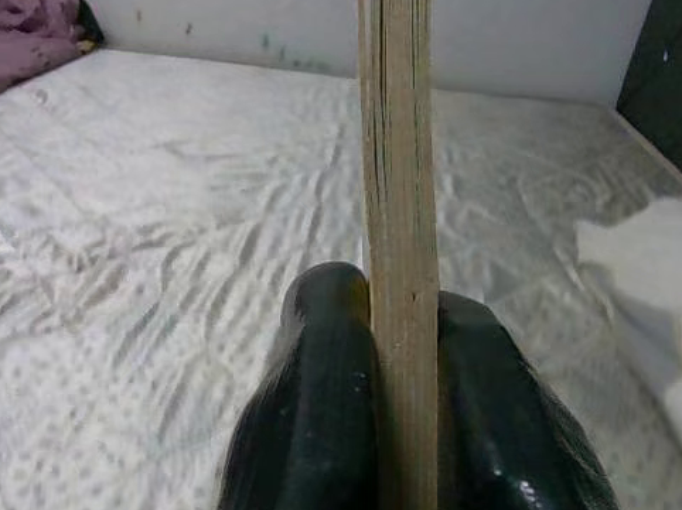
Which is nearer in depth, pixel x=675, y=376 or pixel x=229, y=221? Answer in a sentence.

Of pixel x=675, y=376 and pixel x=229, y=221, the shallower in depth is pixel x=675, y=376.

need distance pixel x=102, y=257 to pixel x=675, y=376
Answer in a sentence.

In the real scene, pixel x=102, y=257 and pixel x=675, y=376 are separated by 605 mm, point to point.

Let me know the depth of pixel x=183, y=281. Answer in a sentence.

The depth at pixel x=183, y=281 is 649 mm.

What's the distance from my viewpoint to pixel x=385, y=136? Answer in a sentence.

From where the picture was taken, pixel x=385, y=136 is about 79 mm away.

Check which of pixel x=419, y=310 and pixel x=490, y=168 is farther from the camera. Answer in a sentence.

Of pixel x=419, y=310 and pixel x=490, y=168, the one sitting further away is pixel x=490, y=168.

what is distance of pixel x=102, y=257 to the camera
Answer in a sentence.

Seen from the camera, pixel x=102, y=257 lies at a depth of 674 mm.

